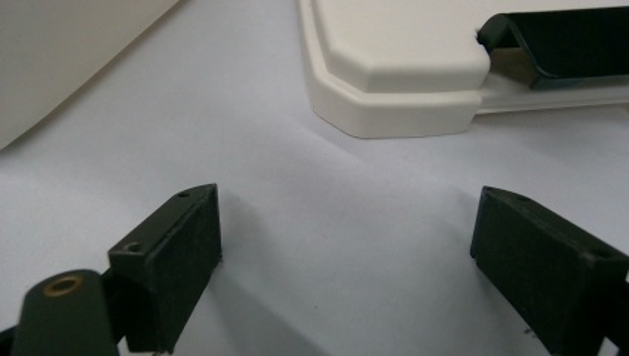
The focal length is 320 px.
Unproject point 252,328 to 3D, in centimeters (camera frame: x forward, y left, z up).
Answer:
(9.5, 1.8, -4.5)

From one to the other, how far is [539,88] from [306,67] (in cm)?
8.2

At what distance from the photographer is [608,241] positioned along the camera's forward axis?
102mm

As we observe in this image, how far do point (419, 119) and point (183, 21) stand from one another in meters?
0.123

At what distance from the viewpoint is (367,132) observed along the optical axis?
12.3 centimetres

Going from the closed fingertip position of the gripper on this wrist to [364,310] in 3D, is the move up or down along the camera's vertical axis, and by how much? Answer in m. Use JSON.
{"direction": "down", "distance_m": 0.034}

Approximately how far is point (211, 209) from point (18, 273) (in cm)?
7.1

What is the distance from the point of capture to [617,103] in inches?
4.91

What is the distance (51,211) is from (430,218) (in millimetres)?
131

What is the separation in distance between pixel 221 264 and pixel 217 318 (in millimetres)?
16

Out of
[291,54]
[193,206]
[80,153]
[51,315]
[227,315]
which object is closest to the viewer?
[51,315]

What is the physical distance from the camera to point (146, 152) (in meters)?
0.122

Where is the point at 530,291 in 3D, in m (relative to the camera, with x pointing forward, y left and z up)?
(0.070, -0.047, -0.025)

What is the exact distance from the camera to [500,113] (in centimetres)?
13.3

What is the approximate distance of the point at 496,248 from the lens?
80 mm

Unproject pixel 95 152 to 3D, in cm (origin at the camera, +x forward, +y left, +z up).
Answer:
(12.2, 8.3, 1.0)

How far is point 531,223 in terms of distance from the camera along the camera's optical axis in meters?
0.069

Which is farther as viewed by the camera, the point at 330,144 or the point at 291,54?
the point at 291,54

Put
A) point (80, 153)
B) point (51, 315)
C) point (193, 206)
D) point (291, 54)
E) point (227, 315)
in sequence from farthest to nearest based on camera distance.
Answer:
1. point (291, 54)
2. point (80, 153)
3. point (227, 315)
4. point (193, 206)
5. point (51, 315)

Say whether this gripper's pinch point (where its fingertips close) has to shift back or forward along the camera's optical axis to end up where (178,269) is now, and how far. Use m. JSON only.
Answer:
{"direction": "back", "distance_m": 0.046}

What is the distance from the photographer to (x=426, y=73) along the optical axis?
10.6cm

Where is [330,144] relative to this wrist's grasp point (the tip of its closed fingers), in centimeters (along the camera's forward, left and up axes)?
(1.3, 0.3, 1.9)

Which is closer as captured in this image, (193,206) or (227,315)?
(193,206)

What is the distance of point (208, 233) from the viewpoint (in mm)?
80

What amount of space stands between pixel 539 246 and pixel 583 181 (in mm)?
75

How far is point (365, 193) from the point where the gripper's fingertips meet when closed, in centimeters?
1.0
